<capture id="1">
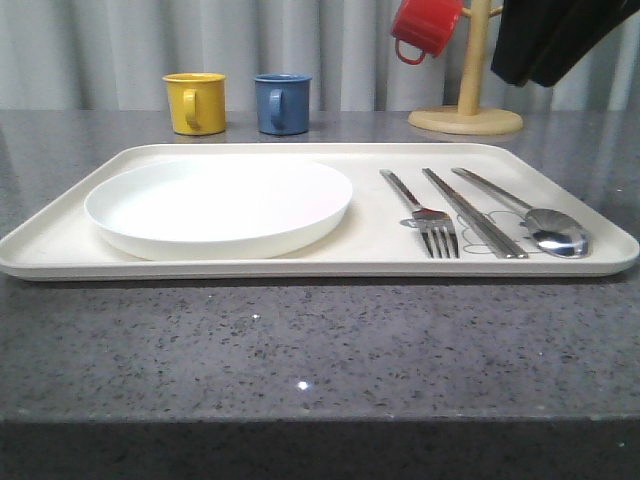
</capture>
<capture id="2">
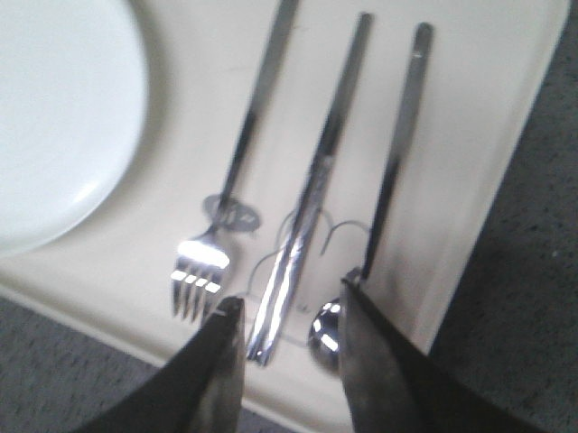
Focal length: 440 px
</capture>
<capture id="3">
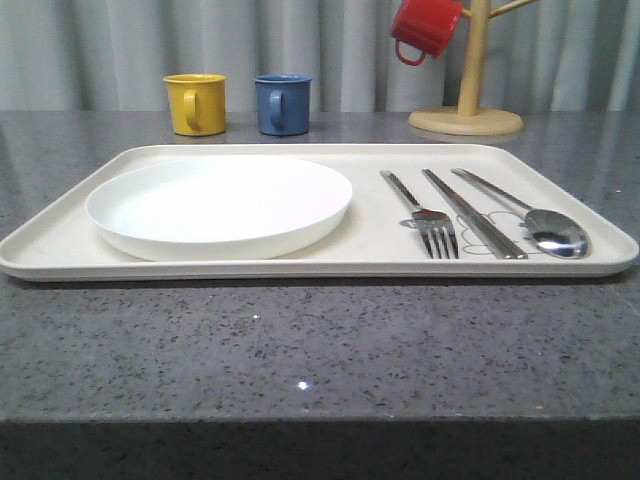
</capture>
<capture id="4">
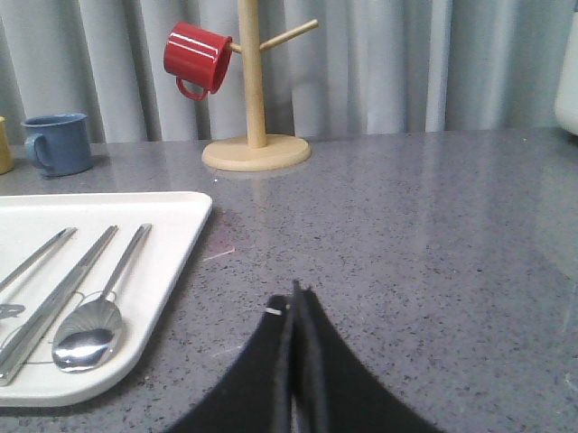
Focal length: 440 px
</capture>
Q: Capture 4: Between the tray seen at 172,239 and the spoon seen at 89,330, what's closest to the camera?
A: the spoon
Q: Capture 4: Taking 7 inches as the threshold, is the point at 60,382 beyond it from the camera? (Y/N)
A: Y
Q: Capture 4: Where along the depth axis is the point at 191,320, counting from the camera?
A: 10.9 inches
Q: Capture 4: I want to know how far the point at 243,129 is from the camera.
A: 27.1 inches
